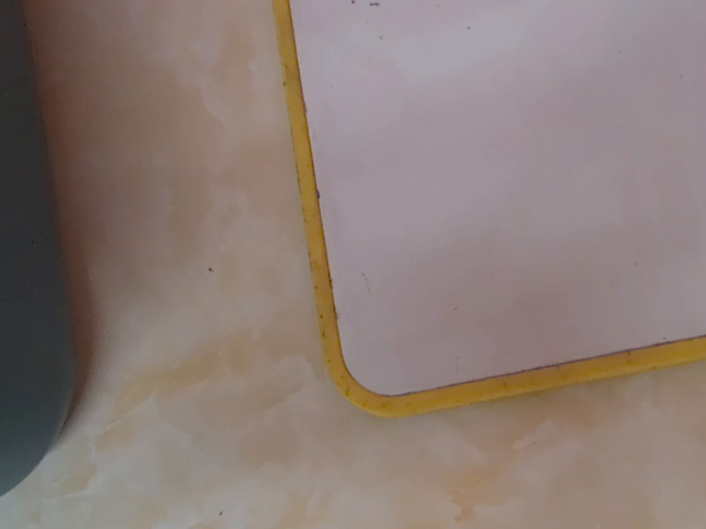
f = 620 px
**Looking at this photo, is the surface at 428,432 or the surface at 93,353 farther from where the picture was taken?**
surface at 93,353

**how far away is the surface at 662,39 from the camera in this shot
[mm] Digits only.**
196

**Along the viewing direction, how far away is the surface at 662,264? [mm] Digits only.**
180

**What's the camera depth reading for the surface at 254,408? [mm] Digits only.**
192

**How much distance separates the camera from the surface at 194,482? [mm] Digits only.**
190

